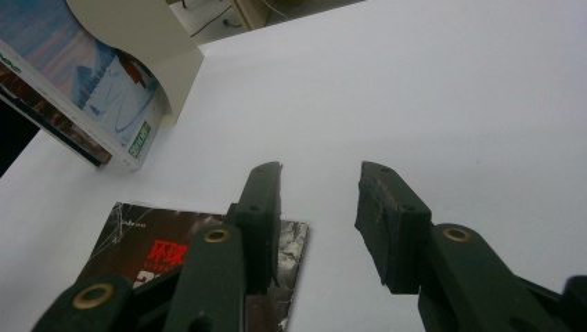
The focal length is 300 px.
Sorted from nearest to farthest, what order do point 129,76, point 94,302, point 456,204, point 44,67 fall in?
point 94,302
point 456,204
point 44,67
point 129,76

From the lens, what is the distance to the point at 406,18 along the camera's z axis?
1.055ft

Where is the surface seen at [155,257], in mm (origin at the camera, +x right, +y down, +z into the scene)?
(-117, 78, 254)

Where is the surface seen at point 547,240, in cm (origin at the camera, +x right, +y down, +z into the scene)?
(14.2, 4.1, 16.7)

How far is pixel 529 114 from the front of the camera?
21.1cm

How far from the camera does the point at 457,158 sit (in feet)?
0.70

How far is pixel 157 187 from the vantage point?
31.7 cm

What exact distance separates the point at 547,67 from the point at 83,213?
46.3 centimetres

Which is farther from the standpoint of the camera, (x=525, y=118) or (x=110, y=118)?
(x=110, y=118)

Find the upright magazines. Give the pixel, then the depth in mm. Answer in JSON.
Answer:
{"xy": [89, 89], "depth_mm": 284}

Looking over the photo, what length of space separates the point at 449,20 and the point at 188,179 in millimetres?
305

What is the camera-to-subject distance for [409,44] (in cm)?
29.7

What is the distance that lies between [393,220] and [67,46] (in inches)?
12.44

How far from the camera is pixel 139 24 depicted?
1.088 ft

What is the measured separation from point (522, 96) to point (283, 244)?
8.22 inches

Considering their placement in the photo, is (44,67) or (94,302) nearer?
(94,302)

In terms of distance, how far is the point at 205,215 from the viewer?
26.4 cm

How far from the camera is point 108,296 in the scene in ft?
0.18
